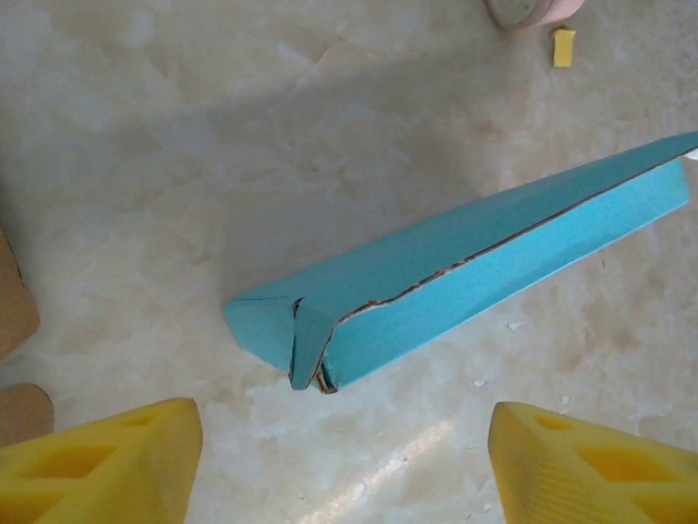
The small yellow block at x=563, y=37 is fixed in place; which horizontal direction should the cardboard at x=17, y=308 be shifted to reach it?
right

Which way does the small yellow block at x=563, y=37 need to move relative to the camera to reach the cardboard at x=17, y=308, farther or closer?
closer

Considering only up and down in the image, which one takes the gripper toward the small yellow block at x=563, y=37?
up

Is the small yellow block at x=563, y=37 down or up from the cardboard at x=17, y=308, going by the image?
up

